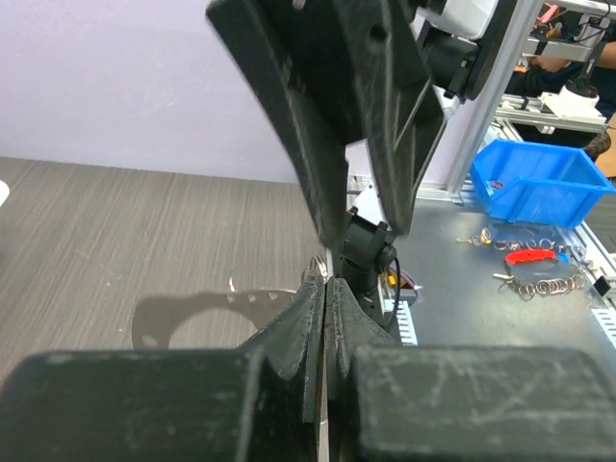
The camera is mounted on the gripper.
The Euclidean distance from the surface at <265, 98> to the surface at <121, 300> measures 20 inches.
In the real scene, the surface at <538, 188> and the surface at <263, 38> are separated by 30 inches, point to point.
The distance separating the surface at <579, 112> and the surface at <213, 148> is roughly 45 inches.
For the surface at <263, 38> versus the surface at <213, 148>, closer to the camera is the surface at <263, 38>.
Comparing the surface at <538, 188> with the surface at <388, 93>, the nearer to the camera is the surface at <388, 93>.
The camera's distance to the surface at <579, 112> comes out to 50 inches.
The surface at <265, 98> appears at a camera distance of 7 inches.
